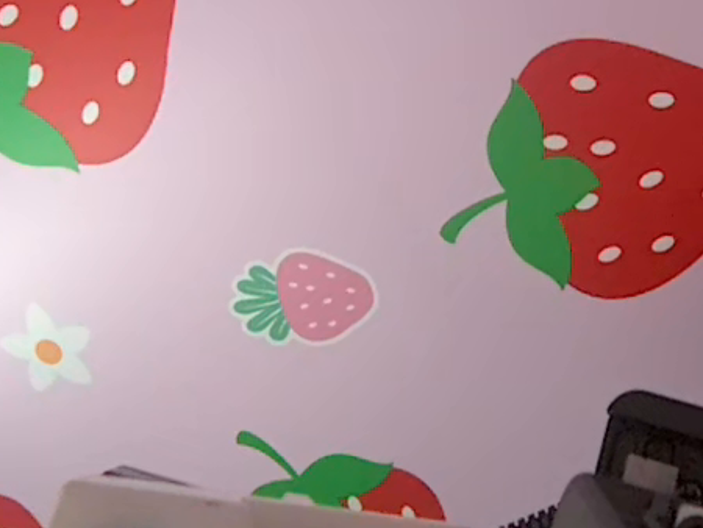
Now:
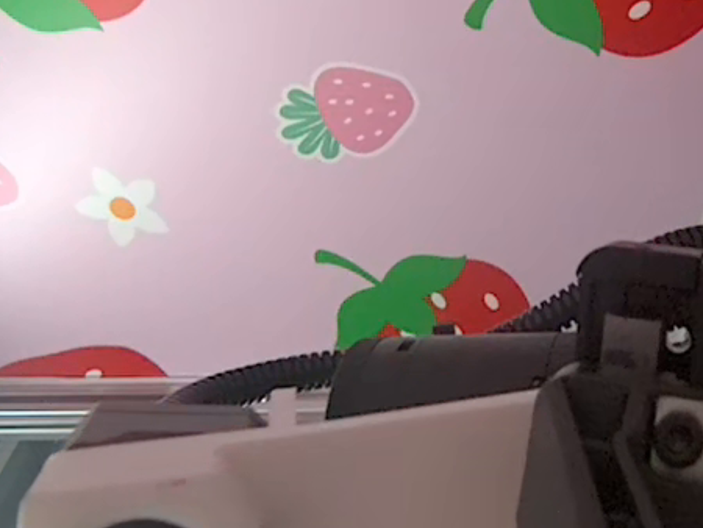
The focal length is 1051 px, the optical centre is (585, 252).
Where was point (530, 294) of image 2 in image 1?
[450, 514]
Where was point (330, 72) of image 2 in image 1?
[296, 256]
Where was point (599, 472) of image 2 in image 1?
moved
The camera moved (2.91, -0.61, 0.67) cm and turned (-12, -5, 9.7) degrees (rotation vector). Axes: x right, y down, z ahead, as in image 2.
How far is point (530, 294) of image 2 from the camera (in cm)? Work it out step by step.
Same point in image 1: (450, 514)
Lens distortion: small, but non-square pixels can throw off triangulation
Depth by eye ≈ 80.8 cm
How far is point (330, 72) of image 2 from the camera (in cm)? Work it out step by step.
Same point in image 1: (296, 256)
Lens distortion: small, but non-square pixels can throw off triangulation
Depth by eye ≈ 70.1 cm
